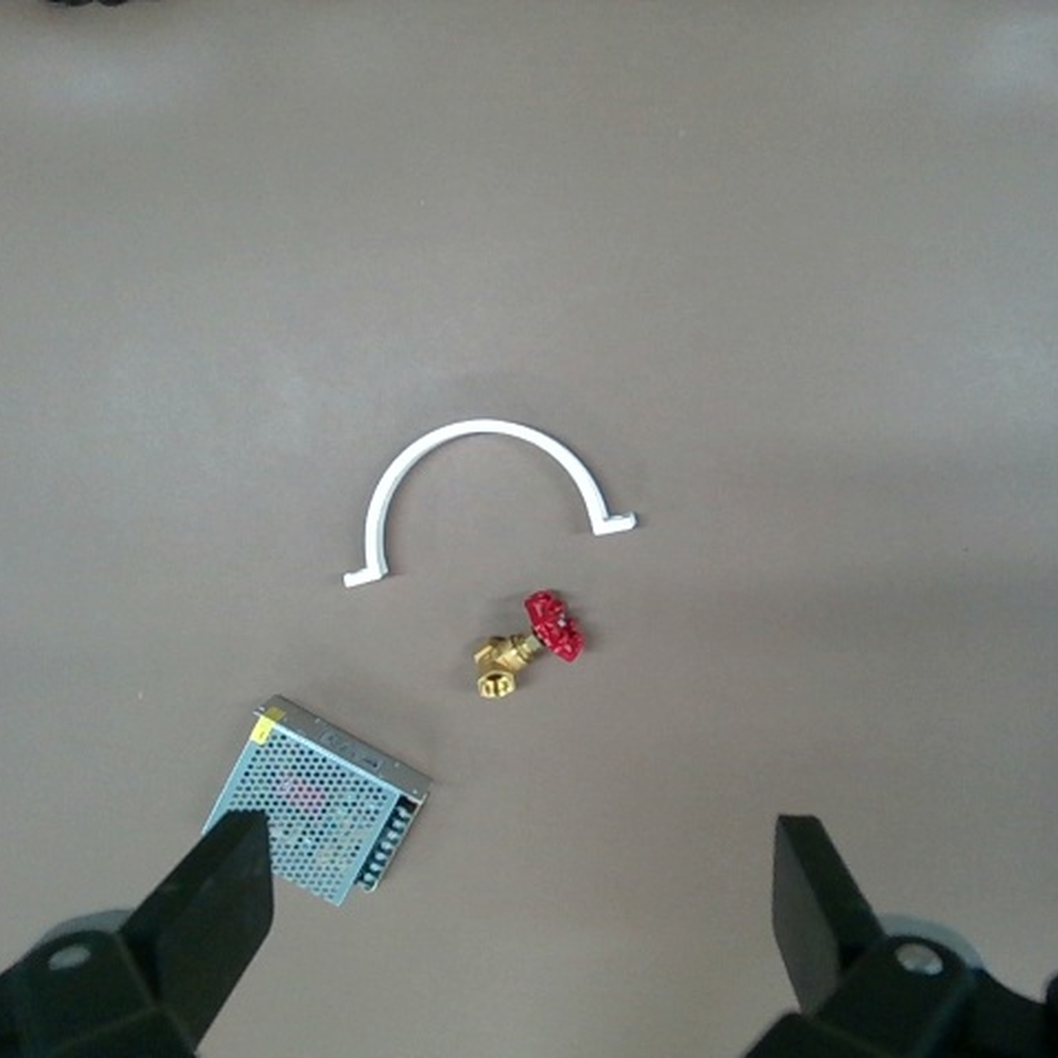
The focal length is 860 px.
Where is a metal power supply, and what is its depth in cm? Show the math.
Location: (340, 803)
Opposite edges: (239, 763), (395, 849)
Apparent span = √((395 - 239)² + (849 - 763)²) = 178 px
Physical span ≈ 12.3 cm
Depth = focal length × physical span / apparent span = 860 × 12.3 / 178 = 59.4 cm
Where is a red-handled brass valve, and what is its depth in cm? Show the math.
Location: (503, 655)
Opposite edges: (476, 667), (570, 617)
Apparent span = √((570 - 476)² + (667 - 617)²) = 106 px
Physical span ≈ 7.3 cm
Depth = focal length × physical span / apparent span = 860 × 7.3 / 106 = 59.2 cm
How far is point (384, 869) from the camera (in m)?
0.625
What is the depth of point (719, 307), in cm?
56.7
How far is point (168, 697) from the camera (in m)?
0.616
